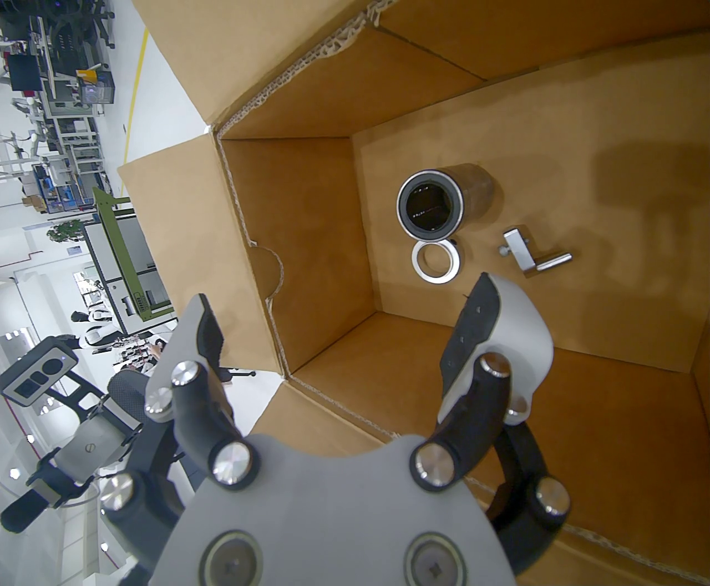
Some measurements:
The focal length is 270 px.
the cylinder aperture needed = 4 centimetres.
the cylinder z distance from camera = 20 centimetres.
